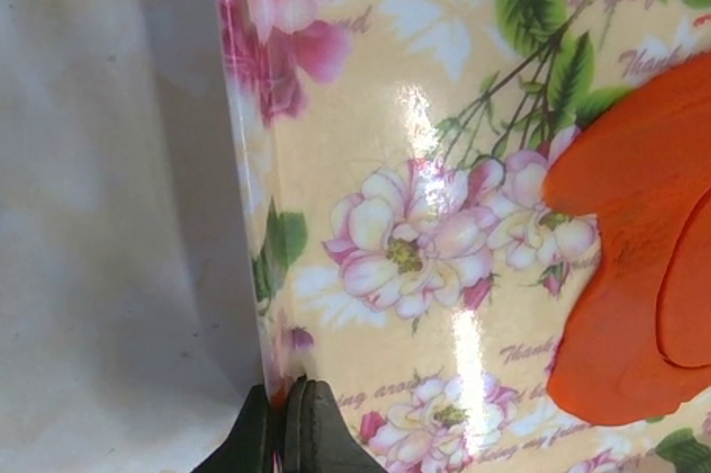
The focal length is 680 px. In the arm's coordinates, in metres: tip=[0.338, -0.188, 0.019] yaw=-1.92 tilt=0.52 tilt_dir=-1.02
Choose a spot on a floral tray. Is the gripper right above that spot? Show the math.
Floral tray: pixel (431, 54)
Where the gripper would land: (288, 391)
Error right in the image ≈ 0.024 m
Error up in the image ≈ 0.071 m
Image right, in the arm's axes = (cos(yaw), sin(yaw)) = (cos(-1.92), sin(-1.92)) = (-0.342, -0.940)
Image up, in the arm's axes = (-sin(yaw), cos(yaw)) = (0.940, -0.342)
Move = error right × image right + error up × image up = 0.024 × (-0.342, -0.940) + 0.071 × (0.940, -0.342) = (0.059, -0.047) m
New position = tip + move = (0.338, -0.188) + (0.059, -0.047) = (0.397, -0.235) m
Distance to move = √(0.059² + (-0.047)²) = 0.075 m
Lined up (within 0.02 m)? 0.075 ≥ 0.02, so no
